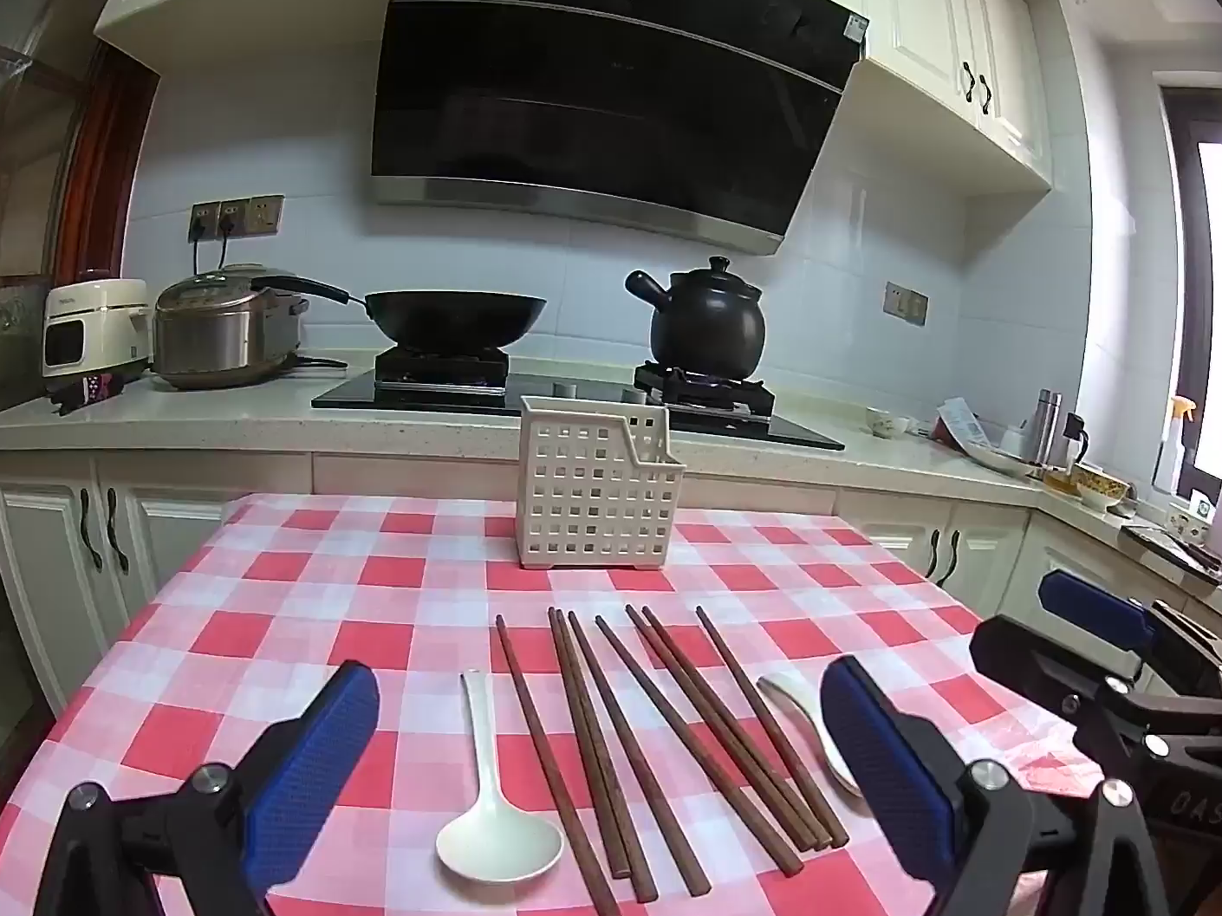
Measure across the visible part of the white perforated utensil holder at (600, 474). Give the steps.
Real size ≈ 14.6 cm
Edge pixels: (519, 481), (680, 489)
Size in pixels = sqrt((680 - 519)^2 + (489 - 481)^2) = 161 px
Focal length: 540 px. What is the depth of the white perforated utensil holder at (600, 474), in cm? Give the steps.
Distance from the camera = focal length * real size / size in pixels = 540 * 14.6 / 161 = 49.0 cm
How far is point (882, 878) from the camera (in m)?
0.196
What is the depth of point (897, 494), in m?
0.782
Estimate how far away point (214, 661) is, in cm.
28.4
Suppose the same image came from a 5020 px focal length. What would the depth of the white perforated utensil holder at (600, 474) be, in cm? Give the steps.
Distance from the camera = focal length * real size / size in pixels = 5020 * 14.6 / 161 = 455.2 cm
